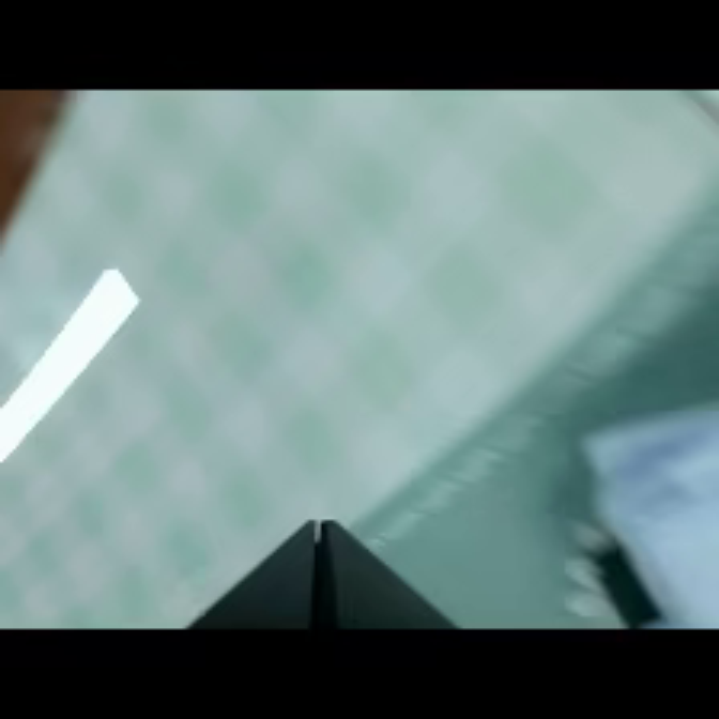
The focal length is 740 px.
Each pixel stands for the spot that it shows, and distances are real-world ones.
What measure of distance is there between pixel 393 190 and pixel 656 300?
0.174 metres

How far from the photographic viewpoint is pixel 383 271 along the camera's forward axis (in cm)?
48.5

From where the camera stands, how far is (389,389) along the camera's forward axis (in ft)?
1.606

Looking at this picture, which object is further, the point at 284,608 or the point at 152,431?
the point at 152,431

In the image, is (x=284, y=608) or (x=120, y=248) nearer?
(x=284, y=608)

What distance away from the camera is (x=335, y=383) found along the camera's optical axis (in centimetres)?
51.1

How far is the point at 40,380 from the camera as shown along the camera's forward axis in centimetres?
66.1

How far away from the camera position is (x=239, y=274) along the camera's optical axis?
539mm

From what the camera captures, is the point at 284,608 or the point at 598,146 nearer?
the point at 284,608

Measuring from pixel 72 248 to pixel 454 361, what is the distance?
1.127 feet

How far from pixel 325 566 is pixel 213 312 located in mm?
409

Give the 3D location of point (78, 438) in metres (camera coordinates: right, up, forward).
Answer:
(-0.205, -0.034, 0.647)

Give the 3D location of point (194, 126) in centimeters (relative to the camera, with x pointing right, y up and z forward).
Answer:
(-8.6, 20.0, 53.9)

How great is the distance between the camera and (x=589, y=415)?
42.6 cm

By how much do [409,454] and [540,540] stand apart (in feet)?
0.321

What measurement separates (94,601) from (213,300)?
297 millimetres

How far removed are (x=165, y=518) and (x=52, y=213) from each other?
0.901ft

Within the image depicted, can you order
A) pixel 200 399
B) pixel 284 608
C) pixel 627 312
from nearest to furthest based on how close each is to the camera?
1. pixel 284 608
2. pixel 627 312
3. pixel 200 399

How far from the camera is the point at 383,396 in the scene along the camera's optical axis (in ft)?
1.616

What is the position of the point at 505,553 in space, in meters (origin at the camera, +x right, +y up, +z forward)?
(0.120, -0.096, 0.456)

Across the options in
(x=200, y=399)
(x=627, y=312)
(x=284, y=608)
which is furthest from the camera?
(x=200, y=399)

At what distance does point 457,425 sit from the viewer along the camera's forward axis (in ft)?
1.529

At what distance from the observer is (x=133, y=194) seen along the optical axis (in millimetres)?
575
